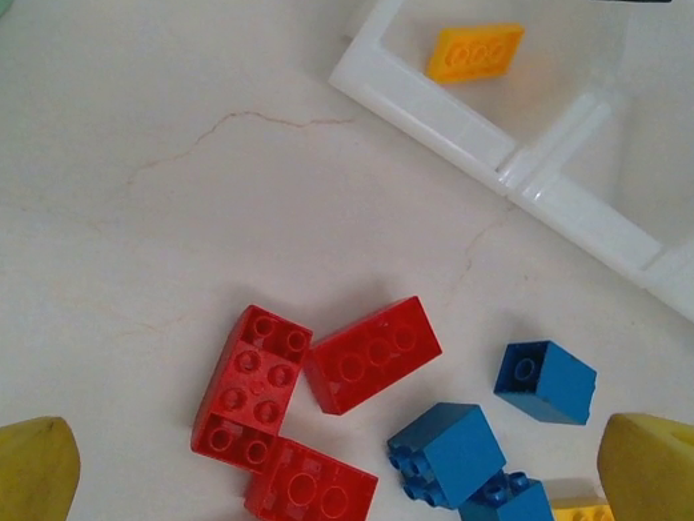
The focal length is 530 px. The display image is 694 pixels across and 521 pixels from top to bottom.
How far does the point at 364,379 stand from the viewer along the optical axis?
24.3cm

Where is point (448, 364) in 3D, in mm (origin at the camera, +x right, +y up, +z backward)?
(55, -57, -289)

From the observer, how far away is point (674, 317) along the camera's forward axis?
0.388 m

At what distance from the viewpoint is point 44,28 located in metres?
0.227

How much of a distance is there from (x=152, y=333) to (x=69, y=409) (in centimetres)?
4.2

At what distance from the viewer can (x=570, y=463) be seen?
1.031 feet

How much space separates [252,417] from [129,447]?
0.165ft

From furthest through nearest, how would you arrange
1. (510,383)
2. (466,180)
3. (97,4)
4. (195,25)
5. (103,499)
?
(466,180) → (510,383) → (195,25) → (97,4) → (103,499)

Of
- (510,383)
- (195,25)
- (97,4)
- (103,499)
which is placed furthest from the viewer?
(510,383)

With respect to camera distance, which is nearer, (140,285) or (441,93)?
(140,285)

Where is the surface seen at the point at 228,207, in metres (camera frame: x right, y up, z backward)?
(-0.057, 0.026, -0.250)

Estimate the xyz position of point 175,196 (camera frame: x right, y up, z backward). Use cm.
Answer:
(-8.0, 3.0, -23.9)

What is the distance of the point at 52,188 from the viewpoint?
215 mm

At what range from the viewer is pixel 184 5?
0.260 metres

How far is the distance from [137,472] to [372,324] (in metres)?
0.118

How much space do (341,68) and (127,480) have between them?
0.682ft

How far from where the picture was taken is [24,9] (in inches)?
8.83

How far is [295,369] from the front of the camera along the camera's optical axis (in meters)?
0.228

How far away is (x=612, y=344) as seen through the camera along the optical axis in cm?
35.2

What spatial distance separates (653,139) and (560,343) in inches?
6.69

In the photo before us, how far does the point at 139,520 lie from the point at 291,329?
0.096 m

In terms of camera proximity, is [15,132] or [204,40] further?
[204,40]

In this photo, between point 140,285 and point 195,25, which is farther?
point 195,25
